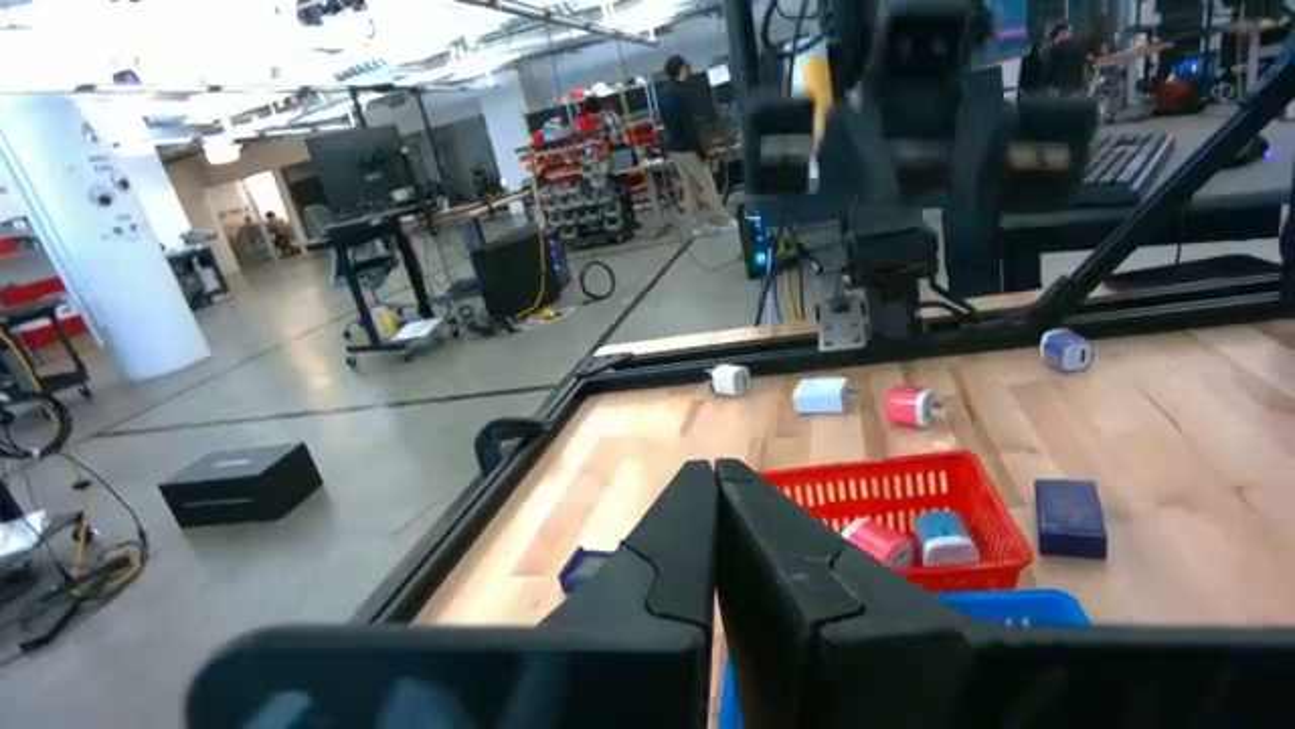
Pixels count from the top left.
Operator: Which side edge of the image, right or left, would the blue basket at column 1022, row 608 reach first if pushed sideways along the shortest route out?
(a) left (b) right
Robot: b
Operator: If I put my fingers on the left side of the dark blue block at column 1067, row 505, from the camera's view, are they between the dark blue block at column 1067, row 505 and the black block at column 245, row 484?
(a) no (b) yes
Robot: b
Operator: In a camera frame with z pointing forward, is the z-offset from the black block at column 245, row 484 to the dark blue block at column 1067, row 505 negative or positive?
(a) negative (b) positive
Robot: a
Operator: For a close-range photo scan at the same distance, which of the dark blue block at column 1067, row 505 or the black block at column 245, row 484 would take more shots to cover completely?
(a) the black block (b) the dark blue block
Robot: a
